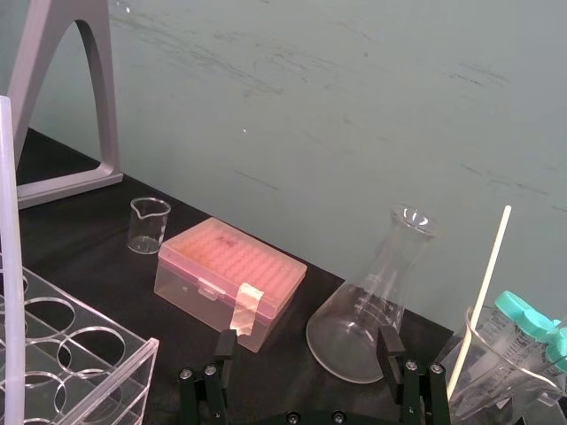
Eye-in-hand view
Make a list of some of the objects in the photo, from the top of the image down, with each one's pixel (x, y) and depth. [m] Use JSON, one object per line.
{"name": "grey plastic stand", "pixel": [47, 21], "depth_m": 0.303}
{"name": "small glass beaker", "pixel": [149, 215], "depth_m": 0.338}
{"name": "pink pipette tip box", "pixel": [220, 274], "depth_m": 0.291}
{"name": "white stirring rod", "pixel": [481, 297], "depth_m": 0.295}
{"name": "glass erlenmeyer flask", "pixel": [342, 334], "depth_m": 0.296}
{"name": "small glass beaker", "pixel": [488, 377], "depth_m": 0.262}

